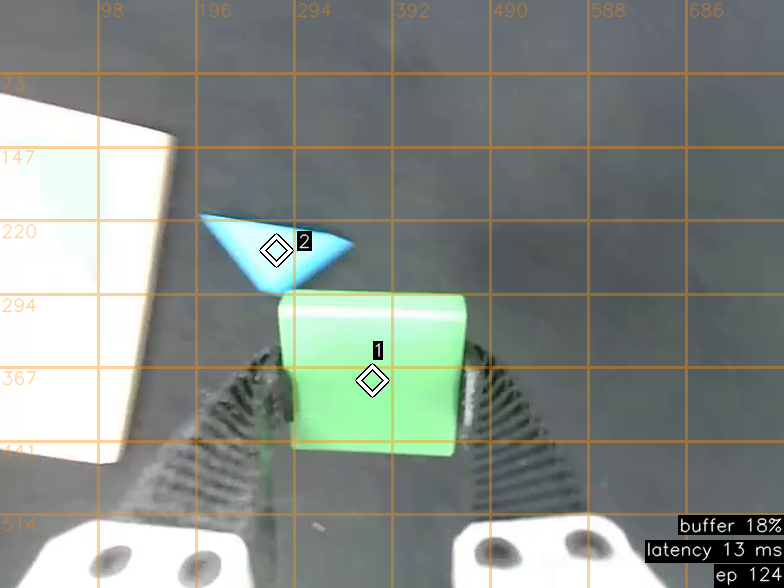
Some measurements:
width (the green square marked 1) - 0.038 m
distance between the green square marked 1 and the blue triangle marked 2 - 0.097 m
